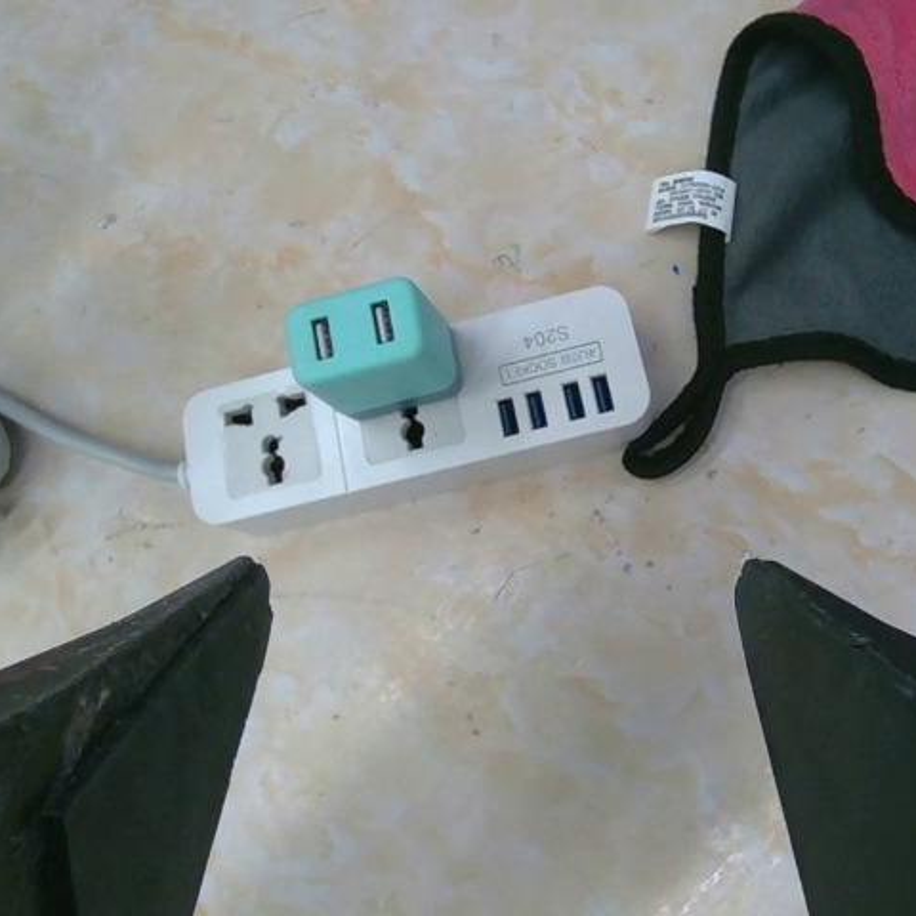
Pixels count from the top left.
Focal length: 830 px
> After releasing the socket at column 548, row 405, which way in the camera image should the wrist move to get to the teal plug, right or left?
left
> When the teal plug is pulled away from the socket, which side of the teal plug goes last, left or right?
right
